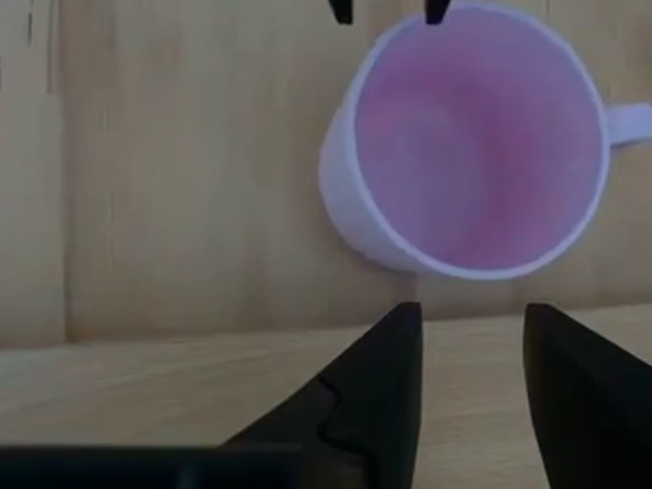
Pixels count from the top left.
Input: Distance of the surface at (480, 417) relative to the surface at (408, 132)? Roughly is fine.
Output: Straight line: 12 centimetres.
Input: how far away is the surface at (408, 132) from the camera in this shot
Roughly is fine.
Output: Roughly 26 centimetres from the viewpoint.
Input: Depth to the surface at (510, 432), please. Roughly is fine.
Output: I'd say 22 centimetres.
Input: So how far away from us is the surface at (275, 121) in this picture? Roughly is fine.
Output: Depth: 26 centimetres.
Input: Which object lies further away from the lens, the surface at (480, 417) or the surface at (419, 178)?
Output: I think the surface at (419, 178).
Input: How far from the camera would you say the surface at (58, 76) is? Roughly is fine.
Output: 25 centimetres from the camera.
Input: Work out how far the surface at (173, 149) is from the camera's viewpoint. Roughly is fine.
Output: 25 centimetres or so.
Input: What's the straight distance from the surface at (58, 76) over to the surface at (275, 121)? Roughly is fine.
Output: Just about 8 centimetres.
